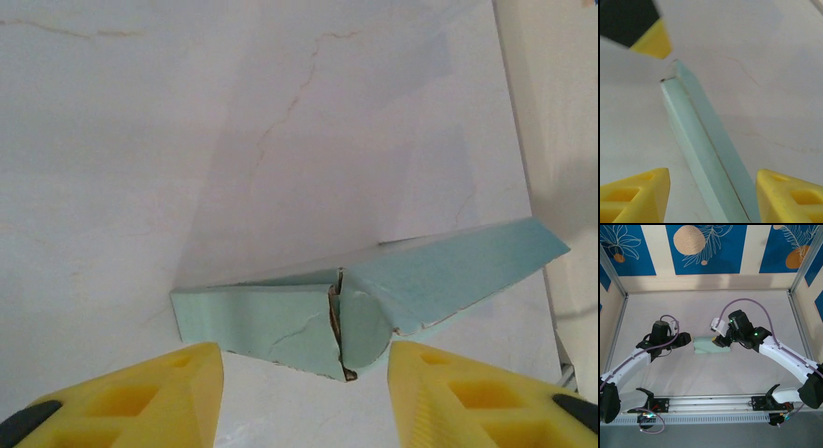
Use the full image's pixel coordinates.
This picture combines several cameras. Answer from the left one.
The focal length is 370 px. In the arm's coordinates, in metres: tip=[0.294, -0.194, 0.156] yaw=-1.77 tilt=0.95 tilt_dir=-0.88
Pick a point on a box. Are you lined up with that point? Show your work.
Box: at (271, 317)
Where the gripper would land, going straight down: (133, 334)
Error right in the picture ≈ 0.019 m
Error up in the picture ≈ 0.010 m
Picture right, in the arm's axes = (cos(yaw), sin(yaw)) = (cos(-1.77), sin(-1.77)) = (-0.198, -0.980)
Picture up, in the arm's axes = (-sin(yaw), cos(yaw)) = (0.980, -0.198)
Move = error right * picture right + error up * picture up = 0.019 * (-0.198, -0.980) + 0.010 * (0.980, -0.198) = (0.006, -0.021) m
Goal = tip + move = (0.294, -0.194) + (0.006, -0.021) = (0.300, -0.215) m
Length of the move = sqrt(0.006^2 + (-0.021)^2) = 0.022 m
Lined up (within 0.02 m)? 0.022 >= 0.02, so no
